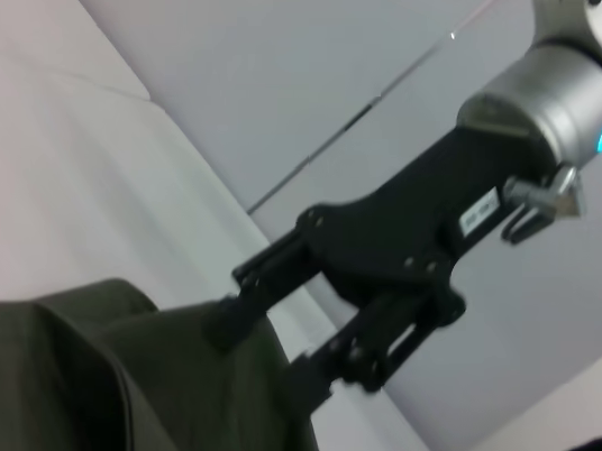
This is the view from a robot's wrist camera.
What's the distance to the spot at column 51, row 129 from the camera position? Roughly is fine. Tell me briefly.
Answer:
I'd say 0.55 meters.
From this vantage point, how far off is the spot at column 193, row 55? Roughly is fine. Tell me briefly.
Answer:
Depth: 0.84 meters.
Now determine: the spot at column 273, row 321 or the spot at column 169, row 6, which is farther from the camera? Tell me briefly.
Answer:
The farther one is the spot at column 169, row 6.
